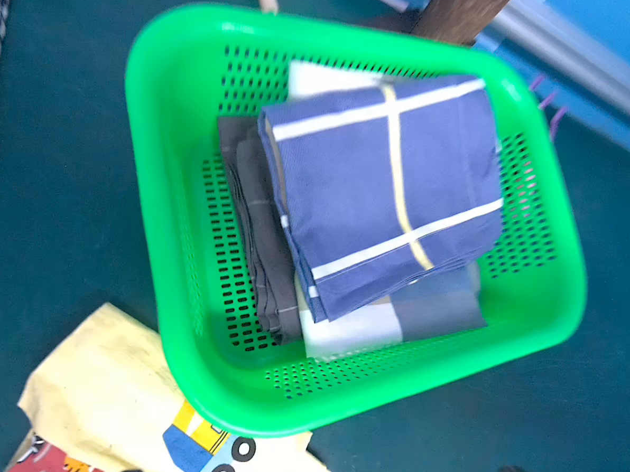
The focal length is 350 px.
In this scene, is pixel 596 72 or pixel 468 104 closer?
pixel 468 104

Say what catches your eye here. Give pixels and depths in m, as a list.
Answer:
- pale grey-and-white cloth (372, 326): 0.278 m
- dark grey folded cloth (257, 235): 0.275 m
- basket (158, 203): 0.194 m
- yellow truck-print cloth (107, 399): 0.236 m

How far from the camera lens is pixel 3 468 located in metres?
0.224

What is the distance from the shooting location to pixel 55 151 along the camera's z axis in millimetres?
270

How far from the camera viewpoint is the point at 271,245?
274 millimetres

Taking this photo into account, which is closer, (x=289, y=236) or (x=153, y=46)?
(x=153, y=46)

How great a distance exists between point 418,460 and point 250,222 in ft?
0.846

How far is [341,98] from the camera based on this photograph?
261mm

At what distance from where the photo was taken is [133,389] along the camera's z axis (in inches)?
9.52

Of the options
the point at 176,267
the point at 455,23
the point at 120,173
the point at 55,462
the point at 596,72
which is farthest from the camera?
the point at 596,72

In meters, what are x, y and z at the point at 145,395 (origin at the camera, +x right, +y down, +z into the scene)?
(-0.116, 0.103, 0.243)

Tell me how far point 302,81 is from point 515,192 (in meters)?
0.239

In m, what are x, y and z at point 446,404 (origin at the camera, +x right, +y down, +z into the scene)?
(0.132, 0.158, 0.343)

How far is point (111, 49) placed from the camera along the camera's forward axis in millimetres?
299

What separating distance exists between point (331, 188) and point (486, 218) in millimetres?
148

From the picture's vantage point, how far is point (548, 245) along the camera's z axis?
0.320 m

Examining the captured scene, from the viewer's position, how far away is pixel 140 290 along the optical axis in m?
0.270

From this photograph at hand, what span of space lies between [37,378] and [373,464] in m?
0.264
